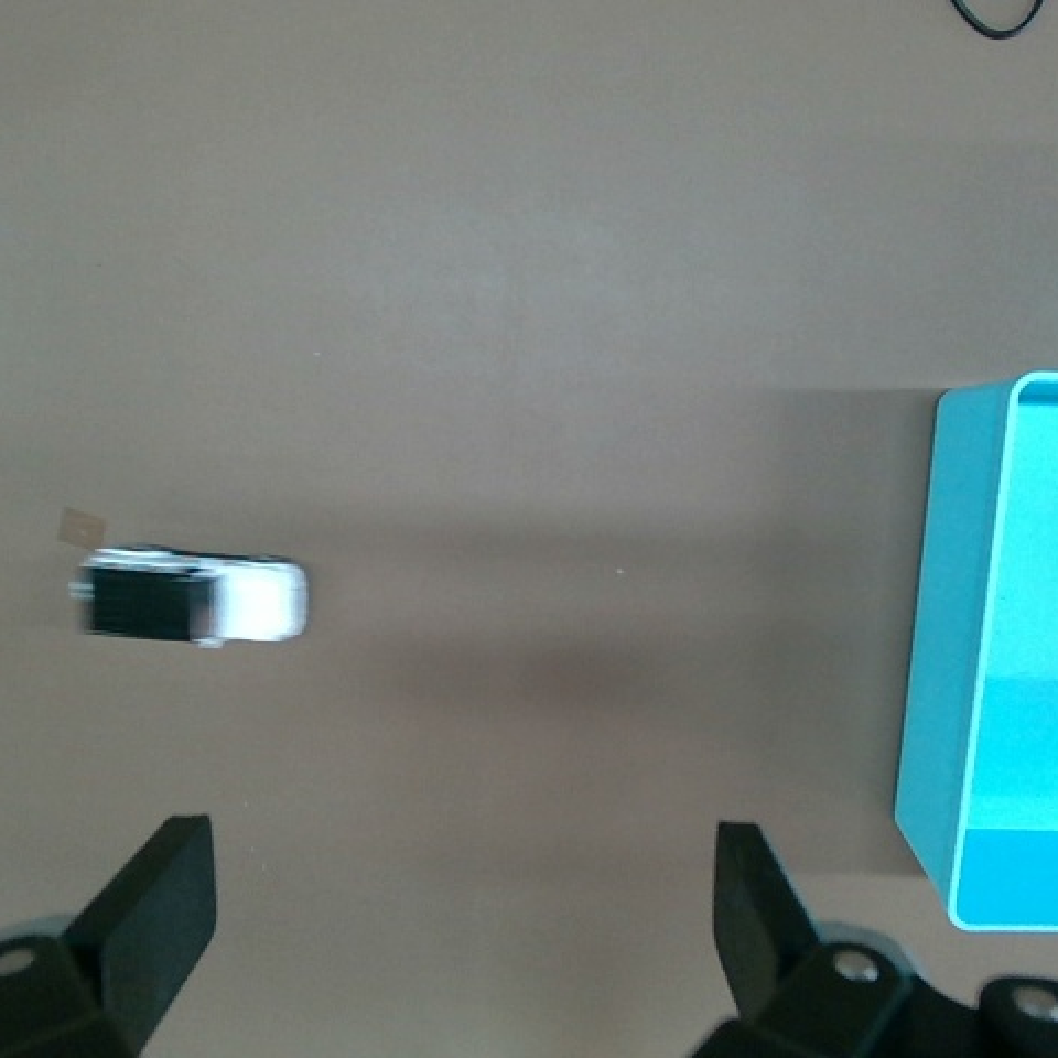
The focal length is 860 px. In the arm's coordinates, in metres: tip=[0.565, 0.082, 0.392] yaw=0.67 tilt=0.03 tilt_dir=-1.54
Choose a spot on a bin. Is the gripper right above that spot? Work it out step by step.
Bin: pixel (944, 664)
Where the gripper would land: (517, 540)
Offset right in the image: about 0.258 m
Offset up in the image: about -0.072 m
Image right, in the arm's axes = (cos(yaw), sin(yaw)) = (cos(0.67), sin(0.67)) = (0.784, 0.621)
Image up, in the arm's axes = (-sin(yaw), cos(yaw)) = (-0.621, 0.784)
Move = offset right * image right + offset up * image up = 0.258 * (0.784, 0.621) + (-0.072) * (-0.621, 0.784) = (0.247, 0.104) m
Target = tip + move = (0.565, 0.082) + (0.247, 0.104) = (0.812, 0.186) m
Distance to move = sqrt(0.247^2 + 0.104^2) = 0.268 m
Lined up (within 0.02 m)? 0.268 >= 0.02, so no
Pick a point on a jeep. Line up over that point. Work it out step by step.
Jeep: pixel (190, 602)
Where the gripper would land: (517, 540)
Offset right in the image: about -0.182 m
Offset up in the image: about -0.020 m
Image right, in the arm's axes = (cos(yaw), sin(yaw)) = (cos(0.67), sin(0.67)) = (0.784, 0.621)
Image up, in the arm's axes = (-sin(yaw), cos(yaw)) = (-0.621, 0.784)
Move = offset right * image right + offset up * image up = -0.182 * (0.784, 0.621) + (-0.020) * (-0.621, 0.784) = (-0.130, -0.129) m
Target = tip + move = (0.565, 0.082) + (-0.130, -0.129) = (0.435, -0.047) m
Distance to move = sqrt((-0.130)^2 + (-0.129)^2) = 0.183 m
Lined up before the move (within 0.02 m)? 0.183 >= 0.02, so no
